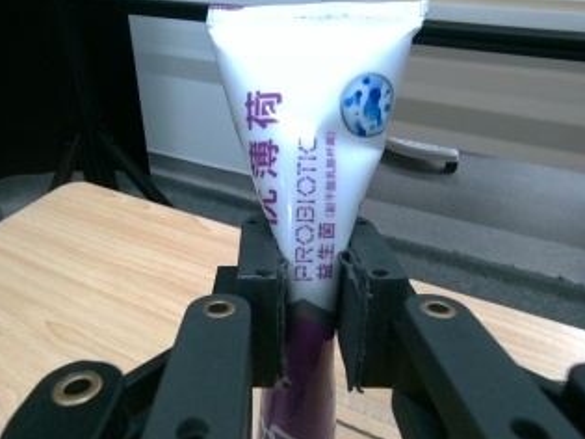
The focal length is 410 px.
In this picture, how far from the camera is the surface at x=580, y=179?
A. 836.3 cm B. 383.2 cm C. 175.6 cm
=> C.
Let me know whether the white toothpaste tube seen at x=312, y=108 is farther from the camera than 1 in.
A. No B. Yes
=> B.
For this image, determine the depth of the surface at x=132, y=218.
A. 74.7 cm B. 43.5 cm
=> B.
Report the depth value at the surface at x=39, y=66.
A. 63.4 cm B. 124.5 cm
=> B.
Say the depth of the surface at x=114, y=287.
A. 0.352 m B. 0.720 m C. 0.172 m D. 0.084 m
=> A.
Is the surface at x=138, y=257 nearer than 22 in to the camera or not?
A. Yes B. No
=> A.
